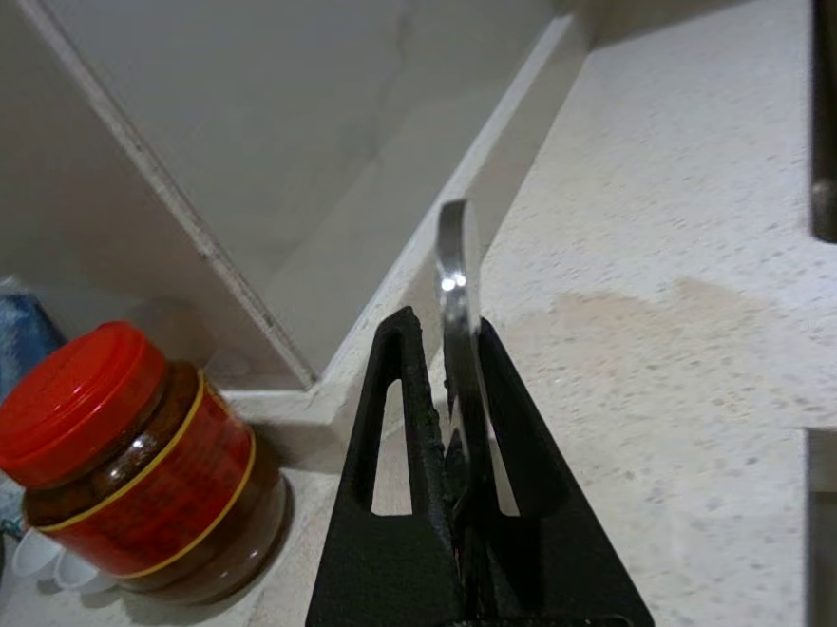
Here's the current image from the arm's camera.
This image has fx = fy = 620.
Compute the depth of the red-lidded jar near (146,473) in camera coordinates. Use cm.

22.8 cm.

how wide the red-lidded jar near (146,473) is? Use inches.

3.3 in.

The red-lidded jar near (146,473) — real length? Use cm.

12.6 cm.

